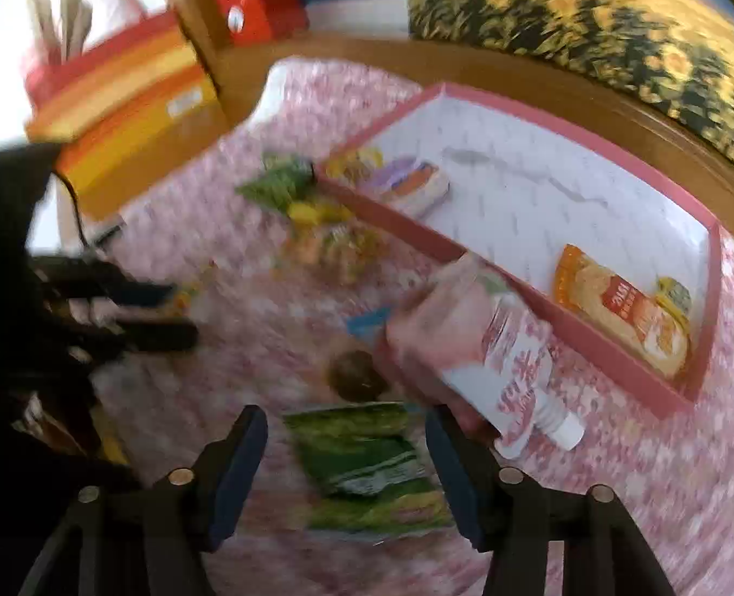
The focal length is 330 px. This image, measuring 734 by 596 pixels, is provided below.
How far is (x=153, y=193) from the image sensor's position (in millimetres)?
299

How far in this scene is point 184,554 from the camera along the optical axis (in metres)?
0.041

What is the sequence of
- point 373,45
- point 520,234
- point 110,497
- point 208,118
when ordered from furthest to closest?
point 208,118, point 373,45, point 520,234, point 110,497

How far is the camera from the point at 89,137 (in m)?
0.402

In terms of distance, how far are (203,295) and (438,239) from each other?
15.6cm

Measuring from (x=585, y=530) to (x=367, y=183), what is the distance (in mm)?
226

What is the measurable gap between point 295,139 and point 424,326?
266 millimetres

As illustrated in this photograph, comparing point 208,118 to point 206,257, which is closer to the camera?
point 206,257

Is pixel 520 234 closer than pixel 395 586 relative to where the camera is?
No

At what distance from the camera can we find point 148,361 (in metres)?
0.185

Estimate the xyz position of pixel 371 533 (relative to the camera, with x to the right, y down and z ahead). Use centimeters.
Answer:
(0.3, 9.0, 10.5)

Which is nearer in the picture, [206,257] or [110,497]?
[110,497]

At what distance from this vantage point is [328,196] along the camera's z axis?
0.758 ft

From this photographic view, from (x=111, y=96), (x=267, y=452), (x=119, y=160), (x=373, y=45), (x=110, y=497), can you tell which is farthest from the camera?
(x=119, y=160)

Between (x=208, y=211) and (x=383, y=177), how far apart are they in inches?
6.09

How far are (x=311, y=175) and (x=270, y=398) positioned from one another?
161 millimetres

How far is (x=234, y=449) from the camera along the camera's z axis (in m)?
0.079

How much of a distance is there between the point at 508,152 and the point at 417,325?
20.8cm

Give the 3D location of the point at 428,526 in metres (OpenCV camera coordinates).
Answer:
(0.026, 0.089, 0.108)

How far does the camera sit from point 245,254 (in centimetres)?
22.4

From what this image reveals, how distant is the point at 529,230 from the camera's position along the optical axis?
0.199 m

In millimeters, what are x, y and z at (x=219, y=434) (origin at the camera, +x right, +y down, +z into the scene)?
(-77, 71, 152)

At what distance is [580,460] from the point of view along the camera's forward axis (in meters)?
0.120
